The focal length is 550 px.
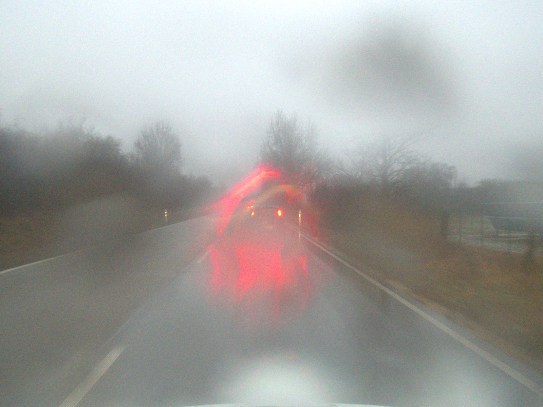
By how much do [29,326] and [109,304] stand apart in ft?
4.64

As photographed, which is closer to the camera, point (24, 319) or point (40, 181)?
point (24, 319)

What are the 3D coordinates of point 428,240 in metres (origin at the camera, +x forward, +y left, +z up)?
(21.49, -6.14, -1.38)

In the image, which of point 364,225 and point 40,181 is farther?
point 364,225

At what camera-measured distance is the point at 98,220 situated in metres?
31.1

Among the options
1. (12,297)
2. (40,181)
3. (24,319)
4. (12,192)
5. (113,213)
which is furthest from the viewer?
(113,213)

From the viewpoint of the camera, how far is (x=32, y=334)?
6.36 meters

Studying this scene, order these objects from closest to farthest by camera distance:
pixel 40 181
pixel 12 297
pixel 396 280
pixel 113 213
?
pixel 12 297, pixel 396 280, pixel 40 181, pixel 113 213

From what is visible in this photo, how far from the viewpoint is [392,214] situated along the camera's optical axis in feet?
89.8

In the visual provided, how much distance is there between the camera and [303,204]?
38.5m

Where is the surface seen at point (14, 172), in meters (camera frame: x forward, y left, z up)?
(23.03, 10.89, 1.25)

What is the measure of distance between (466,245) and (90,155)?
2172 cm

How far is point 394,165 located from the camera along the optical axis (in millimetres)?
30015

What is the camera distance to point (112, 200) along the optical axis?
36.1 m

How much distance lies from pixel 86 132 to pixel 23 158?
9.13 metres

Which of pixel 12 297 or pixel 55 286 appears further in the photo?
pixel 55 286

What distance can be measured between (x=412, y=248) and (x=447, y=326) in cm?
1556

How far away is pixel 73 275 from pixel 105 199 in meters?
24.9

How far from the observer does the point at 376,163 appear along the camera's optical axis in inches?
1206

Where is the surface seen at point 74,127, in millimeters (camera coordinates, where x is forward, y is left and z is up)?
(37646, 13587, 5010)

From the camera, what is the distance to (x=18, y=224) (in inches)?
826

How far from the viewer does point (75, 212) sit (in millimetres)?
28776

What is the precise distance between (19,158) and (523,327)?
2314 centimetres
